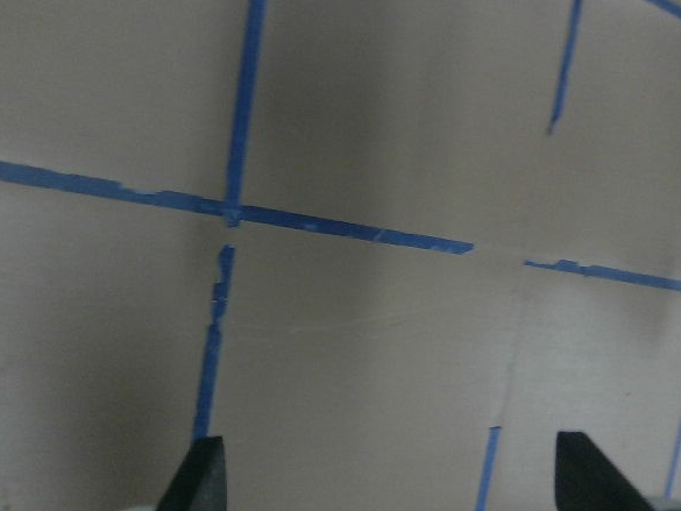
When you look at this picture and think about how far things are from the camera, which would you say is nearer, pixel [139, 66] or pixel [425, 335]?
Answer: Pixel [139, 66] is the nearer one.
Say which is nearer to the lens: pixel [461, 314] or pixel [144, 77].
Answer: Pixel [144, 77] is in front.
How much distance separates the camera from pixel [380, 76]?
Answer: The depth is 34.5 centimetres.
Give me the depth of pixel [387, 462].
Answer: Close to 40.0 centimetres.
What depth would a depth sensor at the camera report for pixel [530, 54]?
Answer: The camera is 37.4 centimetres from pixel [530, 54].
